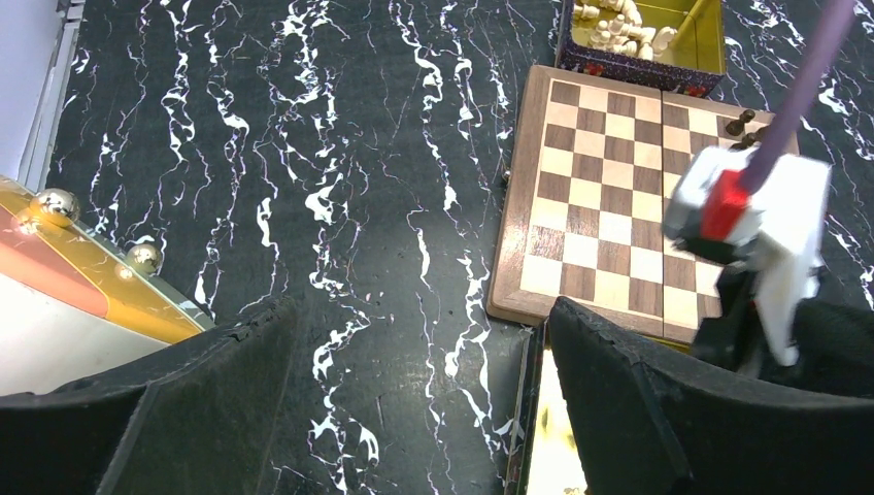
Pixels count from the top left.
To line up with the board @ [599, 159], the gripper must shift right.
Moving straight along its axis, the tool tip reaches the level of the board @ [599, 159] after 11 inches.
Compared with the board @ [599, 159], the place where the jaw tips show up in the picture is lower.
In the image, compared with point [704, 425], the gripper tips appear higher.
